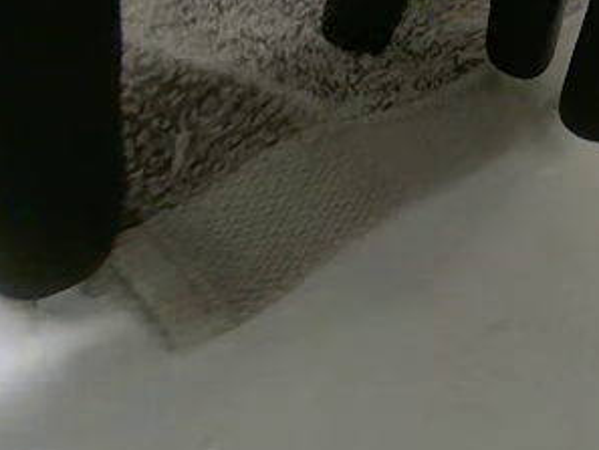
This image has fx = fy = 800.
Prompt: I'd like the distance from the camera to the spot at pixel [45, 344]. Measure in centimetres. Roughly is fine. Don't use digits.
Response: ten centimetres

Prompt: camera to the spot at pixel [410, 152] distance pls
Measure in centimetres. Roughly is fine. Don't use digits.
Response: fourteen centimetres

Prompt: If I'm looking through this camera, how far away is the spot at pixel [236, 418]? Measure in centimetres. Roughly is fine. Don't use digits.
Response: ten centimetres

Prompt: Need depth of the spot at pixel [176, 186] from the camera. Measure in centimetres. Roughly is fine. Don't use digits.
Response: twelve centimetres

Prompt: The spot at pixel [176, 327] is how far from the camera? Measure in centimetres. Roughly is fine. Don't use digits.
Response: eleven centimetres

